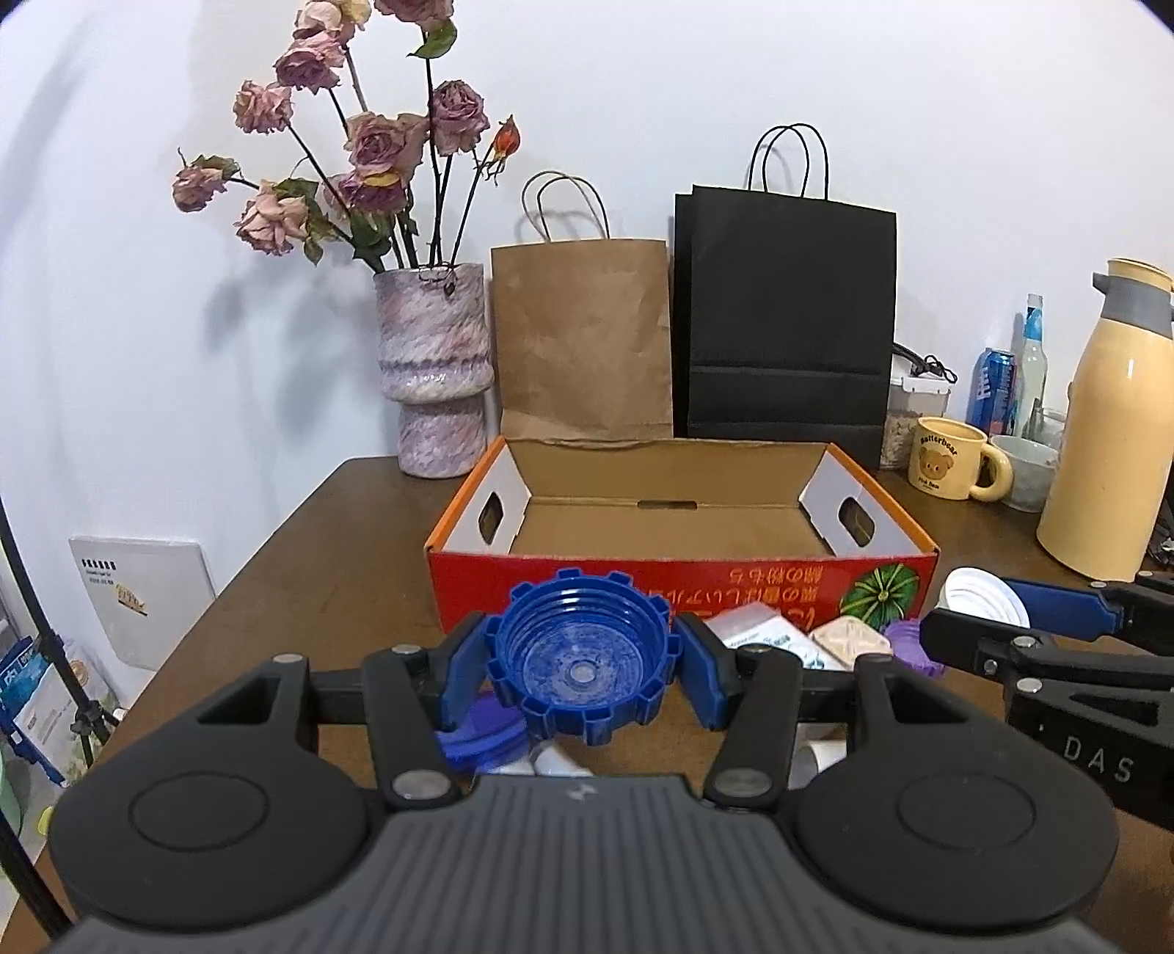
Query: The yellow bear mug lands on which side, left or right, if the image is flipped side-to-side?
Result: left
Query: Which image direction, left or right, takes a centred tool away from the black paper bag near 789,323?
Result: left
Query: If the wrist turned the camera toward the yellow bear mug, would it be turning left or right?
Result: right
